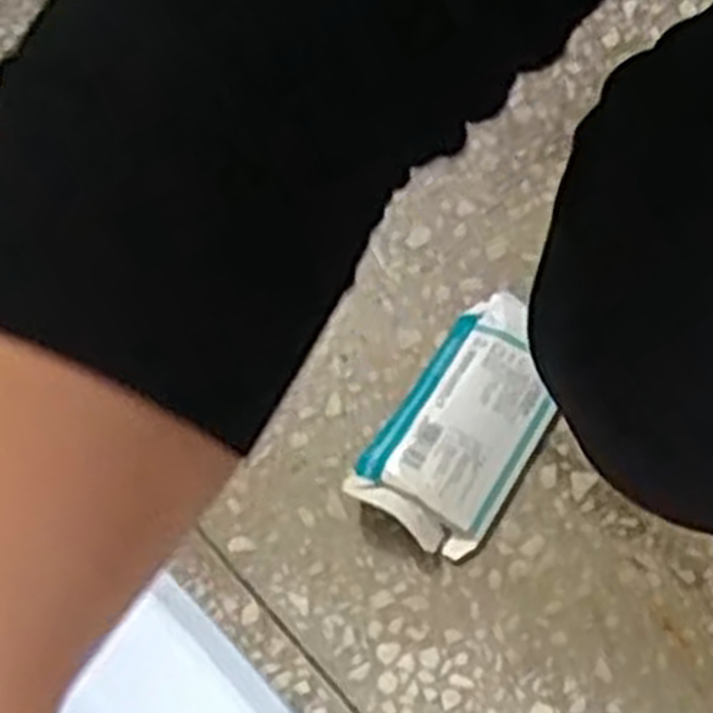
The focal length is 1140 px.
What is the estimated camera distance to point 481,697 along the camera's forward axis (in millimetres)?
569

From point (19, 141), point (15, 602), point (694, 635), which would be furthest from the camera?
point (694, 635)

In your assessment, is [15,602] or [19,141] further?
[19,141]

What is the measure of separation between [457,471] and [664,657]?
144 millimetres

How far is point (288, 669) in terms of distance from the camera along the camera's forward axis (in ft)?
1.929

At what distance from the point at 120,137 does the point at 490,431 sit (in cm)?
38.1

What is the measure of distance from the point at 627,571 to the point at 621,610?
2.1 cm

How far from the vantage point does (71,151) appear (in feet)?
0.860

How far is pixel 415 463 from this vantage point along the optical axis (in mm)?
606

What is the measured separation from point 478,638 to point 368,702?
6.5 centimetres

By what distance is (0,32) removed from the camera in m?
0.795

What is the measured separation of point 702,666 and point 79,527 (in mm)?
423

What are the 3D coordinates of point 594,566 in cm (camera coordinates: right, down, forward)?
(12.6, 11.2, 59.0)

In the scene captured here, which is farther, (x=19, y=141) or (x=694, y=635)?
(x=694, y=635)

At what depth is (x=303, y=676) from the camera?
0.585 meters

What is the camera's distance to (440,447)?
0.606 meters

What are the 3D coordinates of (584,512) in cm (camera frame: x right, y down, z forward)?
(12.3, 8.4, 60.4)

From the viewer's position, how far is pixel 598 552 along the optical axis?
59.4cm

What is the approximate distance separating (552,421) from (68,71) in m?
0.409

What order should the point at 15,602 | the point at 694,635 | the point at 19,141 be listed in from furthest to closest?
the point at 694,635 > the point at 19,141 > the point at 15,602

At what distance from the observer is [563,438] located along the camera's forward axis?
0.620 meters

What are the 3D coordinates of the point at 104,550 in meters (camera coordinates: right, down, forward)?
(-0.050, 0.039, 0.232)
